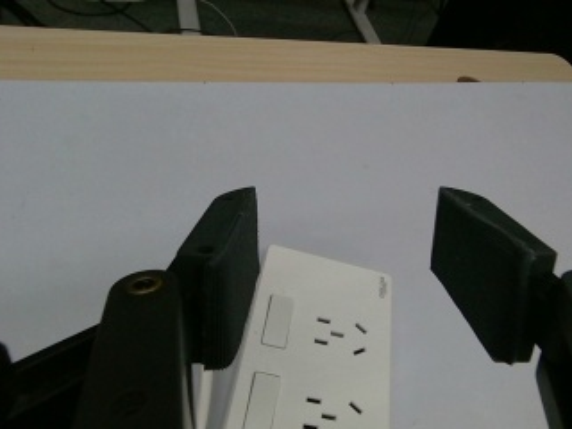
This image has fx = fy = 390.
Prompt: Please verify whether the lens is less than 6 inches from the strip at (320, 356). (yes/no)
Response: No.

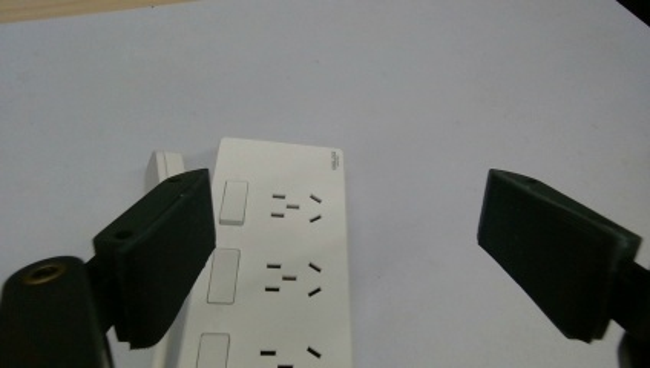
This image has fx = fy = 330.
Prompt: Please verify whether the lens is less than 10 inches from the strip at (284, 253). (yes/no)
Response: Yes.

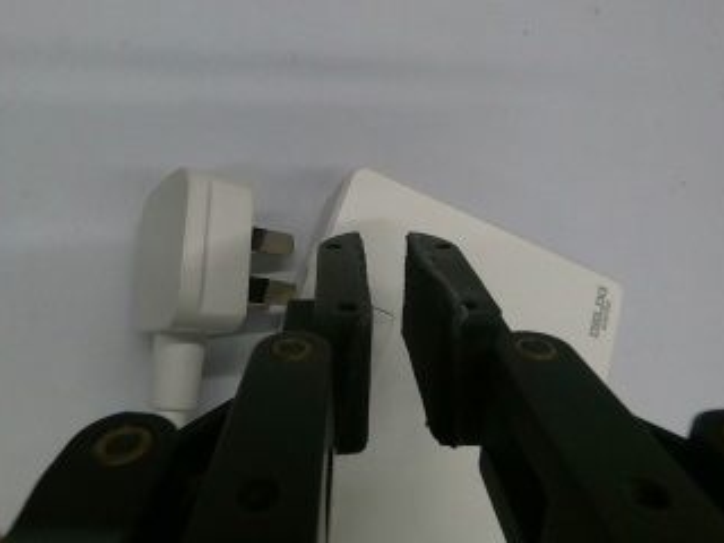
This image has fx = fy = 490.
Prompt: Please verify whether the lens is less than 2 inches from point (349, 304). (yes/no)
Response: No.

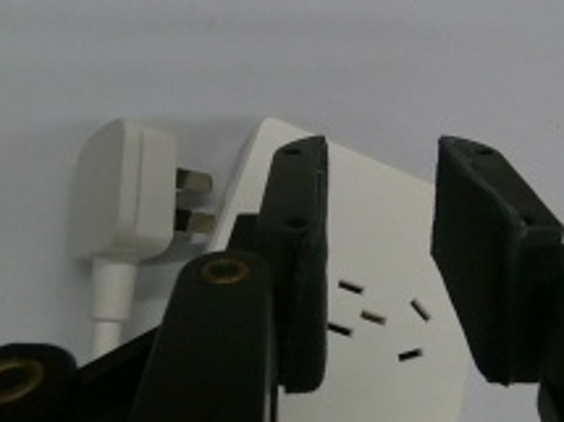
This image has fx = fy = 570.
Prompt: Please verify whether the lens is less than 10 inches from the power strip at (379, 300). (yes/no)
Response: Yes.

